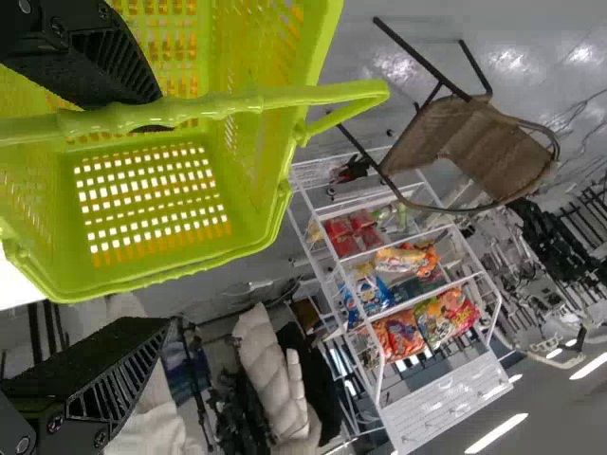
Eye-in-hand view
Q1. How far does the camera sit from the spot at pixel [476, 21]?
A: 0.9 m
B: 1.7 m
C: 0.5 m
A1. B

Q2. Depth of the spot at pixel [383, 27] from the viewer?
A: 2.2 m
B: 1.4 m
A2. B

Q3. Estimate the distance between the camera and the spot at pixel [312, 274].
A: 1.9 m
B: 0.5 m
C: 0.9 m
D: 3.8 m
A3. D

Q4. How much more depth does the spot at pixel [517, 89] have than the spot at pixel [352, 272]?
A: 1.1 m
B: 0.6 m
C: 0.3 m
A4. B

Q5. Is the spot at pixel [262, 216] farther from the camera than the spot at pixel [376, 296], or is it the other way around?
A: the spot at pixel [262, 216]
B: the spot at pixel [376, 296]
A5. B

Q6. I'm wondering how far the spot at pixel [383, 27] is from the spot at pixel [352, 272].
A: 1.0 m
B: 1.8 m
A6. A

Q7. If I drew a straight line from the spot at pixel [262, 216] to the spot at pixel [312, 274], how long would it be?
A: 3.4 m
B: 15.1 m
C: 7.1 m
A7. A

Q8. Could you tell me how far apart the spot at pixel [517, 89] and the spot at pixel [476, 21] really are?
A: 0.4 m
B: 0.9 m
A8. B

